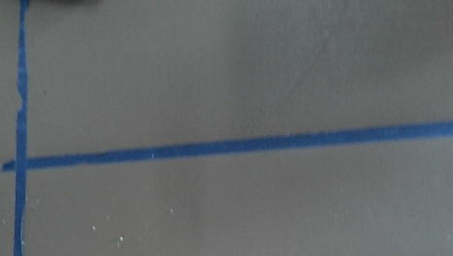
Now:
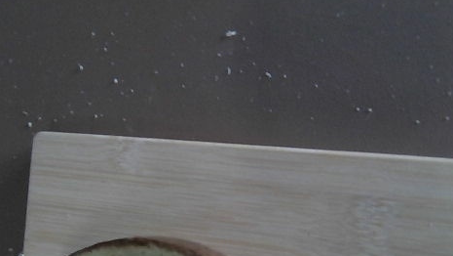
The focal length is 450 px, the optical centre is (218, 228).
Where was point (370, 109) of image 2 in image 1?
out of view
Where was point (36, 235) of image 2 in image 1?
out of view
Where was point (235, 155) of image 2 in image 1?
out of view
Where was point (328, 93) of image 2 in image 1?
out of view
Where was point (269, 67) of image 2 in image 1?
out of view
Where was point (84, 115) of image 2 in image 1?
out of view
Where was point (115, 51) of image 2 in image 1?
out of view
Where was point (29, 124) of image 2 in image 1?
out of view
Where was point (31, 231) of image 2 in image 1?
out of view
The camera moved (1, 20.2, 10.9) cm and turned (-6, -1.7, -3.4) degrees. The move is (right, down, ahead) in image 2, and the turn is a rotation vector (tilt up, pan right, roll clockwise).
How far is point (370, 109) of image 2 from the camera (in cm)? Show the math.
Match in image 1: out of view, so can't triangulate
Depth by eye ≈ 19.6 cm
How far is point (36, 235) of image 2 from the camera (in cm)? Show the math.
Match in image 1: out of view, so can't triangulate
Depth by eye ≈ 22.8 cm
